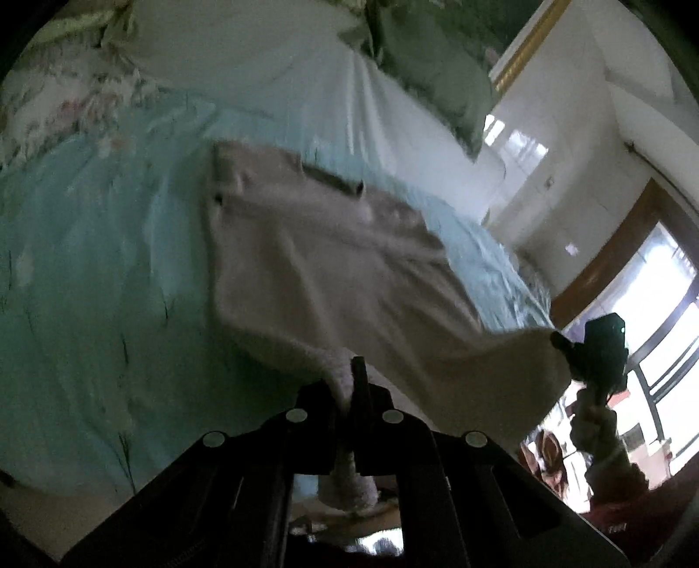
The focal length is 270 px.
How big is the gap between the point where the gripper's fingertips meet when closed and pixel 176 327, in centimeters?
15.8

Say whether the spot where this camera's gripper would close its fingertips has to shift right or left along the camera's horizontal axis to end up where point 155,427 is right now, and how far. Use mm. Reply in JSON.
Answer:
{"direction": "left", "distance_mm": 131}

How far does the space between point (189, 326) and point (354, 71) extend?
2.250ft

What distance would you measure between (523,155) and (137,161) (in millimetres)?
1663

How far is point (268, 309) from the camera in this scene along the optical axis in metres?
0.254

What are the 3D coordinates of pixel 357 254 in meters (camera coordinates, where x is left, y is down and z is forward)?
(-0.019, -0.058, 0.396)

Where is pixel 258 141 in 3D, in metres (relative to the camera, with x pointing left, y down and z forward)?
(0.181, -0.321, 0.488)

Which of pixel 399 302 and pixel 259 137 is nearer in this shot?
pixel 399 302

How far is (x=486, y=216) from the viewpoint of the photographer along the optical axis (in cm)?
114.7

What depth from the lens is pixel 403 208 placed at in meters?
0.617

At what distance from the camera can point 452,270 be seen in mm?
485

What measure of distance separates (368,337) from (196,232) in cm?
23.2

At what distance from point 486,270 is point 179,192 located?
75.7 cm

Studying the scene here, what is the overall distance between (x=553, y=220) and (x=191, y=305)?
2.126m

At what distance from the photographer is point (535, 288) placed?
4.892 ft

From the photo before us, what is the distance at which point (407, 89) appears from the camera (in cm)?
60.8

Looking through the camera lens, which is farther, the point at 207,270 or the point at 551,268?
the point at 551,268

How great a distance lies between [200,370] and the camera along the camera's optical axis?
0.619ft

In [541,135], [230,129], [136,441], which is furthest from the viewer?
[541,135]

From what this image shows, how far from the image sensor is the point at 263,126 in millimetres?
534

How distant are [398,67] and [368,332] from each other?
712 mm

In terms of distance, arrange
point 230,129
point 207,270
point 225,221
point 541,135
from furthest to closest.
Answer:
1. point 541,135
2. point 230,129
3. point 225,221
4. point 207,270

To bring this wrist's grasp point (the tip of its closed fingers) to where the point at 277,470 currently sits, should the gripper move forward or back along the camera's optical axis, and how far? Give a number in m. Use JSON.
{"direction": "back", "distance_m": 0.075}

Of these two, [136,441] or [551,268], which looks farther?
[551,268]

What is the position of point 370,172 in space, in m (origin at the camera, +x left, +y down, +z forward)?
(-0.072, -0.341, 0.710)

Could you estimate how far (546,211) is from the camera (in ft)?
4.589

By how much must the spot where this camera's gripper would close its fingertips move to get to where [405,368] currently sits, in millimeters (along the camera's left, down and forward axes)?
(-69, 50, 162)
